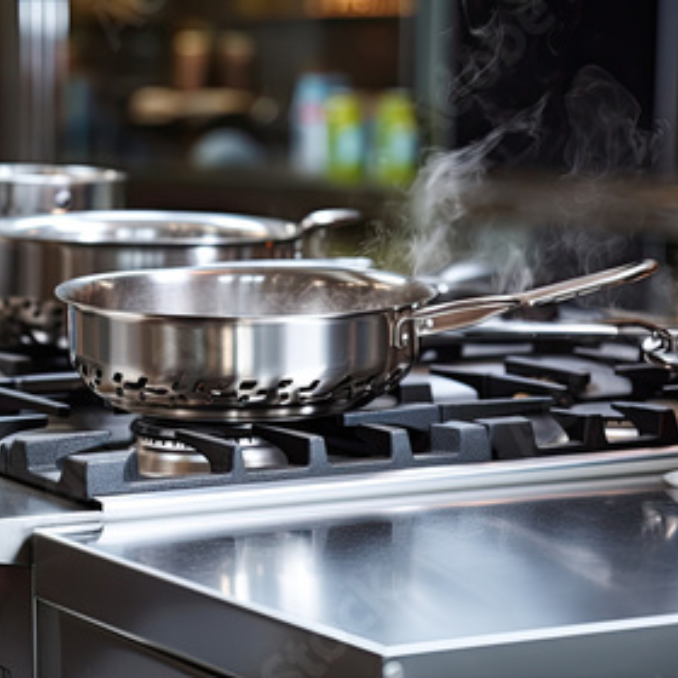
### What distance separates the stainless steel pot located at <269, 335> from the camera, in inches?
75.4 in

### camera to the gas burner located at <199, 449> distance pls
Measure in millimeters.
1926 mm

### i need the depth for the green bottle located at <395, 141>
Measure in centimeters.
463.4 cm

